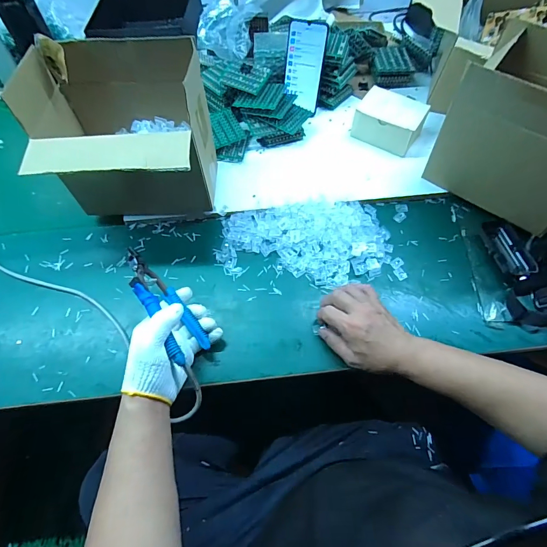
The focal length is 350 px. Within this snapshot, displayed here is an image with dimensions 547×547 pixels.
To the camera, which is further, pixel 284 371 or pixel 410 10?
pixel 410 10

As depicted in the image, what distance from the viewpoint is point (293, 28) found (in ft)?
2.217

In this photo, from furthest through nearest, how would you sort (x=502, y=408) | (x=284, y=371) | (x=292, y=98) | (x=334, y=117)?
(x=334, y=117), (x=292, y=98), (x=284, y=371), (x=502, y=408)

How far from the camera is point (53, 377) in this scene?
1.682 ft

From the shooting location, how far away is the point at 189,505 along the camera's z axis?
0.541 metres

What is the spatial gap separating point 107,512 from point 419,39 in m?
1.106

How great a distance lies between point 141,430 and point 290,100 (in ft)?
2.026

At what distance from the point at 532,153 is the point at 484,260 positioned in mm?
175

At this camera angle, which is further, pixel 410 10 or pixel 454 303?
pixel 410 10

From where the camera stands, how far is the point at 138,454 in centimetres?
40.6

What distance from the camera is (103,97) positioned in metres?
0.579

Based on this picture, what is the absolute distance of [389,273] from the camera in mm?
592

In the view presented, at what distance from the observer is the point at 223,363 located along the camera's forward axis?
1.713 feet

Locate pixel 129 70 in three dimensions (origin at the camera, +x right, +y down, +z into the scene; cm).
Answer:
(-22.6, -31.8, 55.2)

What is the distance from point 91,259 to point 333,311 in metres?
0.422

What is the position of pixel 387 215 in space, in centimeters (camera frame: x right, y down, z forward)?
(20.9, -10.6, 64.6)

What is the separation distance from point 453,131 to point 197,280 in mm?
479

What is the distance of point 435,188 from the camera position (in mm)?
653

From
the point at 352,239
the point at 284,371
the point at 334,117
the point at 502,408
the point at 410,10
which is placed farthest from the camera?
the point at 410,10

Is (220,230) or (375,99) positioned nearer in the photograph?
(220,230)

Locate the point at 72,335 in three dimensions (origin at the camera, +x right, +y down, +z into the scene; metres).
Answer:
(-0.311, 0.095, 0.544)

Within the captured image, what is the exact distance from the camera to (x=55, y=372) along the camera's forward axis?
51.5 cm

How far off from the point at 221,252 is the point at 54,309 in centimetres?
27.9
